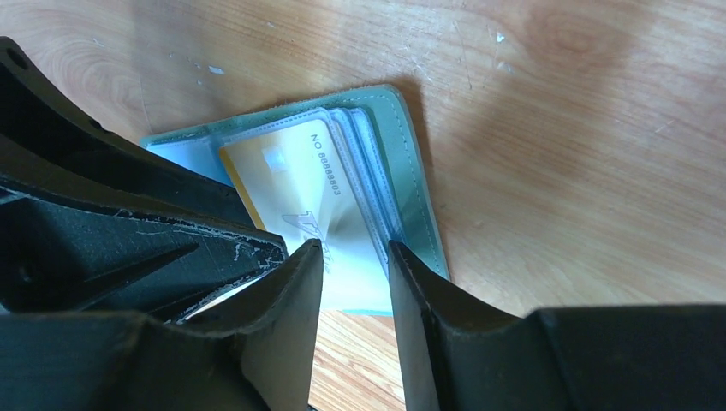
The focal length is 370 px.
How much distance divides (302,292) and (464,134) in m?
0.07

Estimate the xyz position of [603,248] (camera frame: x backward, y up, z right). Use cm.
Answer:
(-11.7, -1.5, 7.8)

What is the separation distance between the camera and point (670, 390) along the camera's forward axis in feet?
0.10

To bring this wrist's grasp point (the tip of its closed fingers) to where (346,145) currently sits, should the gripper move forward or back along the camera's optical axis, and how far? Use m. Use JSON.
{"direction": "back", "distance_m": 0.020}

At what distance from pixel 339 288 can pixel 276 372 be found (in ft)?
0.30

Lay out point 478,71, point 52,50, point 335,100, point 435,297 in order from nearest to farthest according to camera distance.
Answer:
point 435,297 < point 478,71 < point 335,100 < point 52,50

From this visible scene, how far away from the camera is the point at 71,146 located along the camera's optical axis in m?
0.13

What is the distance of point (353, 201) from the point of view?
140mm

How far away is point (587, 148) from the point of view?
0.11m

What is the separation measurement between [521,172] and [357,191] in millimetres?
57

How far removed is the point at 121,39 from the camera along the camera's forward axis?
175 mm

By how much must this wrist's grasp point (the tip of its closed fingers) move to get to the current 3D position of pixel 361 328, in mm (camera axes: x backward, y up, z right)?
(-43, -48, 2)

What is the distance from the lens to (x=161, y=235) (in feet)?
0.41

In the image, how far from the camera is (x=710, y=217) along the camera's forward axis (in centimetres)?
10.0

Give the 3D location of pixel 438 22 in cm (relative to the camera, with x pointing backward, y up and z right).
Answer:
(-10.9, 5.4, 2.4)

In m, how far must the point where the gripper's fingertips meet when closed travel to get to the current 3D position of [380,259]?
0.01

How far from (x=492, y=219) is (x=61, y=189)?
13.5 cm

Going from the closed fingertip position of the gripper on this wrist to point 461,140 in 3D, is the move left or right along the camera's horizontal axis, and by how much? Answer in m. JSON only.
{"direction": "right", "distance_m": 0.034}

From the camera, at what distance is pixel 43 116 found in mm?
128

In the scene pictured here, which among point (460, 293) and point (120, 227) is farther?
point (120, 227)

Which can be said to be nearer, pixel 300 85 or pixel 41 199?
pixel 41 199

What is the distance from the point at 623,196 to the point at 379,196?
0.08 meters

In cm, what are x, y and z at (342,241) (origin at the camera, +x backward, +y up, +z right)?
(-15.1, -1.5, -0.7)

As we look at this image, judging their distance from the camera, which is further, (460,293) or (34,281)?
(34,281)

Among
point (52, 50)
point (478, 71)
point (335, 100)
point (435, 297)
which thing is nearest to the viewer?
point (435, 297)

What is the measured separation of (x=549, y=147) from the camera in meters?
0.11

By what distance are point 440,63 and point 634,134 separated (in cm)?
5.8
